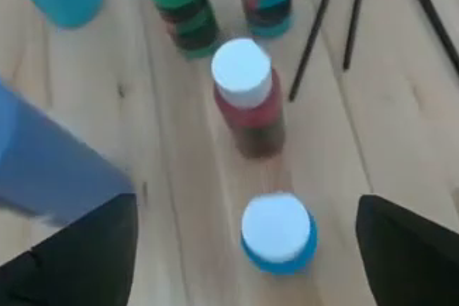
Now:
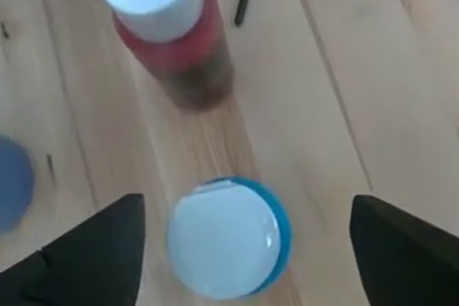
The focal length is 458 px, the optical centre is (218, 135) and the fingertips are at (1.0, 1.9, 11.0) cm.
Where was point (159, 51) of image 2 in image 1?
[241, 115]
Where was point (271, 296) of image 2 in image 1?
[300, 290]
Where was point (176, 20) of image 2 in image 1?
[255, 96]
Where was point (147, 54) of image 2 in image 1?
[232, 116]
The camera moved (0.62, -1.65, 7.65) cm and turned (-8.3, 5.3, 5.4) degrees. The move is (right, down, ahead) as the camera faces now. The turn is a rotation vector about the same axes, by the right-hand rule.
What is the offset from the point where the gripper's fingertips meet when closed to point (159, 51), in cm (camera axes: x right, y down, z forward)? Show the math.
Match in image 1: (241, 115)
Lens distortion: small
Without the rotation = (241, 115) rotated by (8.3, -5.3, -5.4) degrees = (193, 48)
Shift in x = 193 - 159 = 34 px
Pixels from centre = 193 - 218 = -25 px
Depth = (focal length × move right - pixels from centre × move ahead) / shift = (458 × 0.62 - (-25) × 7.65) / 34 = (283.96 - (-191.25)) / 34 = 475.21 / 34 = 14.0 cm
Right of the camera = (x - centre x) × depth / focal length = (159 - 218) × 14.0 / 458 = -1.8 cm
Down from the camera = (y - centre y) × depth / focal length = (51 - 135) × 14.0 / 458 = -2.6 cm
From the fingertips = (right, down, depth) - fingertips = (-1.8, -2.6, 14.0) - (1.0, 1.9, 11.0) = (-2.8, -4.5, 3.0) cm
Between the fingers? no
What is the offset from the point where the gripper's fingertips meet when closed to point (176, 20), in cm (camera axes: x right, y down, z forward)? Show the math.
Match in image 1: (255, 96)
Lens distortion: small
Without the rotation = (255, 96) rotated by (8.3, -5.3, -5.4) degrees = (206, 27)
Shift in x = 206 - 176 = 30 px
Pixels from centre = 206 - 218 = -12 px
Depth = (focal length × move right - pixels from centre × move ahead) / shift = (458 × 0.62 - (-12) × 7.65) / 30 = (283.96 - (-91.8)) / 30 = 375.76 / 30 = 12.5 cm
Right of the camera = (x - centre x) × depth / focal length = (176 - 218) × 12.5 / 458 = -1.1 cm
Down from the camera = (y - centre y) × depth / focal length = (20 - 135) × 12.5 / 458 = -3.1 cm
From the fingertips = (right, down, depth) - fingertips = (-1.1, -3.1, 12.5) - (1.0, 1.9, 11.0) = (-2.1, -5.0, 1.5) cm
Between the fingers? no
